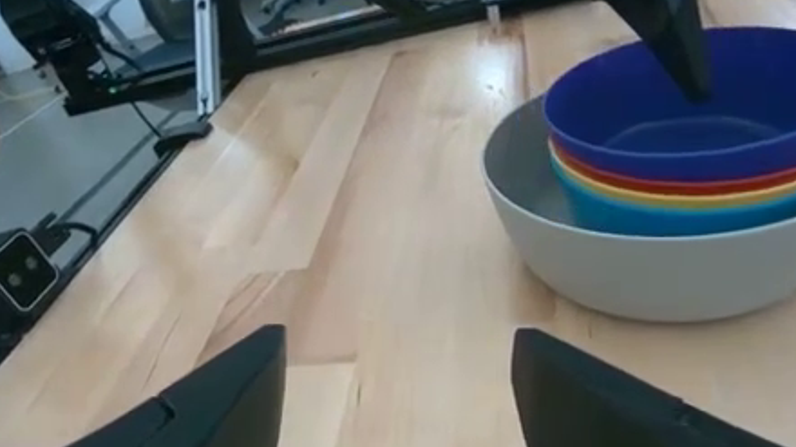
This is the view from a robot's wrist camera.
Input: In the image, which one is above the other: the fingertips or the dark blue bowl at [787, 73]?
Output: the dark blue bowl at [787, 73]
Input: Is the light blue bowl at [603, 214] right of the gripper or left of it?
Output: right
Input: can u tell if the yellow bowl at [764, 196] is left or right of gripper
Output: right
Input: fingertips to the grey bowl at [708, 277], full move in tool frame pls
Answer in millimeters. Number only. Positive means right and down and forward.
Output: (124, 33, 109)
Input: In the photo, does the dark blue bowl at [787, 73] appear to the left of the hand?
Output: no
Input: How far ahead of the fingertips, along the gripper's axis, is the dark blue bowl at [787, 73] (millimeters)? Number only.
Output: 171
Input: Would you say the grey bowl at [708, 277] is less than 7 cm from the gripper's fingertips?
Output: no
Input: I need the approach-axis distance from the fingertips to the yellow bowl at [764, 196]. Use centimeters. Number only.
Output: 10.5
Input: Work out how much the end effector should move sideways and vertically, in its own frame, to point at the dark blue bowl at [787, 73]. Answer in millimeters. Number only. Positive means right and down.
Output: (180, -38)
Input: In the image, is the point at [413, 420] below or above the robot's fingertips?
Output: below
